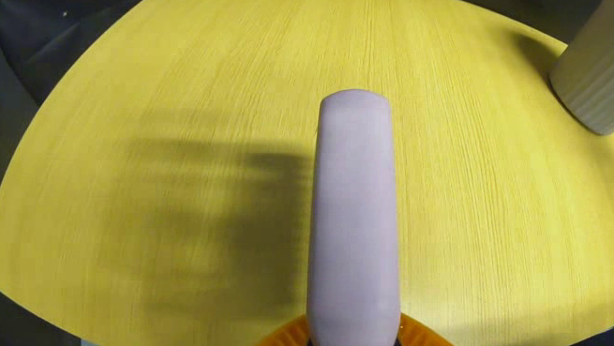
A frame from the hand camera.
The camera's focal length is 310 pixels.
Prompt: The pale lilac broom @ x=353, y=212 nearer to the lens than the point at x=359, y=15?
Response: yes

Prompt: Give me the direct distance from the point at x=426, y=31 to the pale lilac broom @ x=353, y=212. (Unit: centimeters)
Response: around 32.7 centimeters

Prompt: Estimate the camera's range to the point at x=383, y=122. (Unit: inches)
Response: around 5.4 inches

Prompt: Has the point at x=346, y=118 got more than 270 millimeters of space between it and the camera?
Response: no

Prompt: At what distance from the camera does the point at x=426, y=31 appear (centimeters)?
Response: around 31.7 centimeters

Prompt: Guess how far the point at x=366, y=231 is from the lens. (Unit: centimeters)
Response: around 10.9 centimeters

